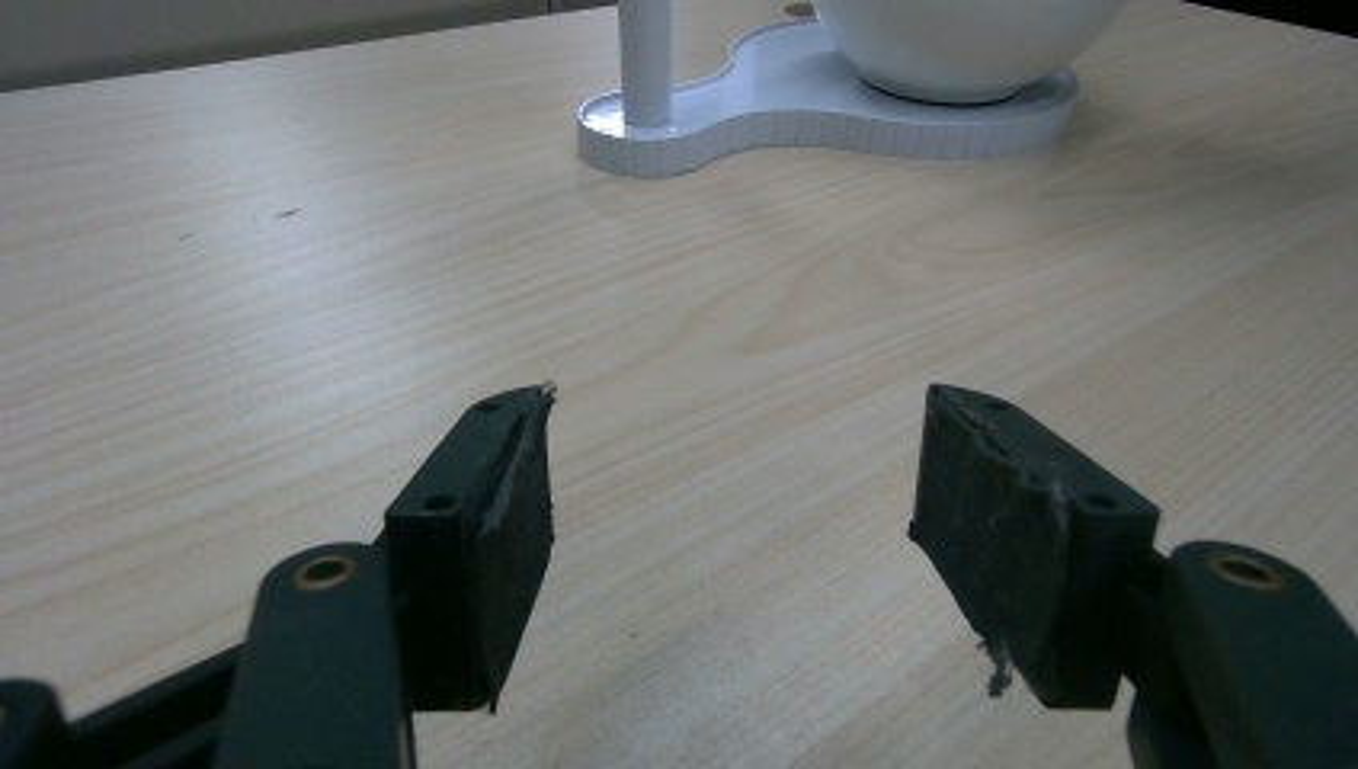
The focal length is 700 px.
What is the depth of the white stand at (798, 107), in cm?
30.4
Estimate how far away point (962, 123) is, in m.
0.29
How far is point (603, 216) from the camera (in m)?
0.25
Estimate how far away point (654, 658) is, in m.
0.13
